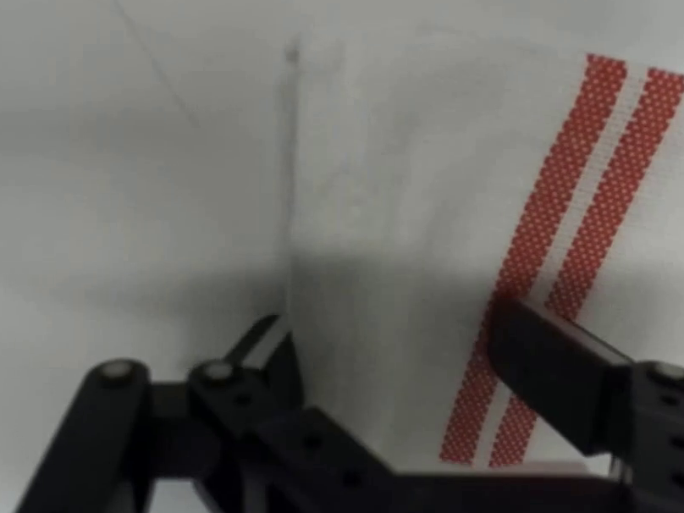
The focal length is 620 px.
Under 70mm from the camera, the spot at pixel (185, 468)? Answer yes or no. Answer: No.
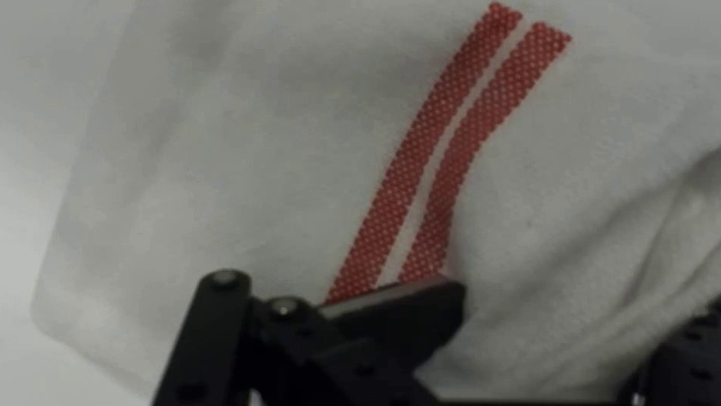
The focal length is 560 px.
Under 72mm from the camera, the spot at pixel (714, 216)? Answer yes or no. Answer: No.
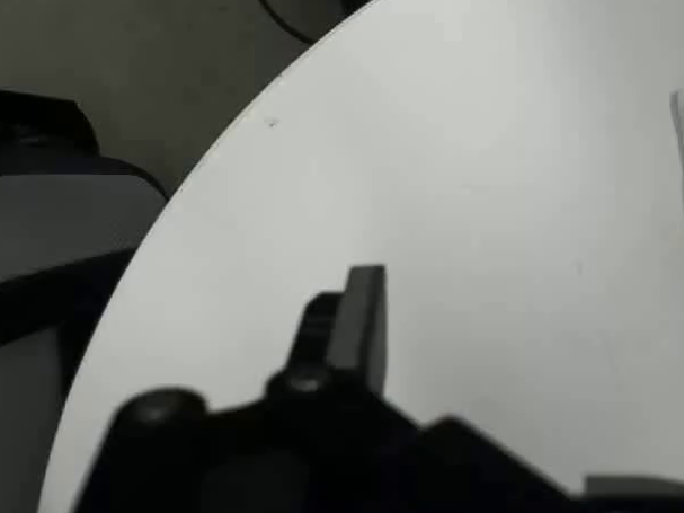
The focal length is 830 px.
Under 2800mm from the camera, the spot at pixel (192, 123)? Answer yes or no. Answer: Yes.
